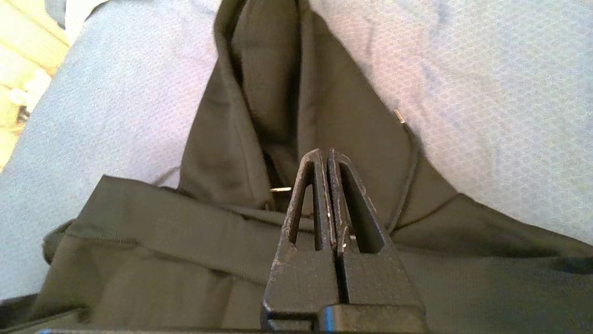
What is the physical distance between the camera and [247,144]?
0.282 meters

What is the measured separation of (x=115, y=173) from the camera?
0.354 m

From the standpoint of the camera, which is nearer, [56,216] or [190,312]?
[190,312]

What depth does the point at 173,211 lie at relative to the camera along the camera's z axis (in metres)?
0.268

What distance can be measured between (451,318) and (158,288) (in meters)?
0.225

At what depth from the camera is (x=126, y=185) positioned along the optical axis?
270 mm

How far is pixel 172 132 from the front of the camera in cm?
35.2

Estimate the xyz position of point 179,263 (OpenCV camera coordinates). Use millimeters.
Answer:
(-103, 83, 261)

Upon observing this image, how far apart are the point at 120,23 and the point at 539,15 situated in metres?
0.536

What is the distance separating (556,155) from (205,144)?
1.043 ft

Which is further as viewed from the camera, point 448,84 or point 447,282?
point 448,84

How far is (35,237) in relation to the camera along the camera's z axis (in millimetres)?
352

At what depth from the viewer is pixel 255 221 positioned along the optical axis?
0.256 metres

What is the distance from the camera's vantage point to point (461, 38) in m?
0.299

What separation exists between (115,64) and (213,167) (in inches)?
10.39

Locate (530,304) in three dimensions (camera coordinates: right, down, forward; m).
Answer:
(0.142, 0.083, 0.180)

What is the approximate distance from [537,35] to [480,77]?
2.60 inches

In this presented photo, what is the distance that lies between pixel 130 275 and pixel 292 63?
243 mm

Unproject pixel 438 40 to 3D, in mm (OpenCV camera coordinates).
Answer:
(145, -132, 305)

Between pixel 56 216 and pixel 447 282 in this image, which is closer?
pixel 447 282

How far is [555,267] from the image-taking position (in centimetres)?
19.8
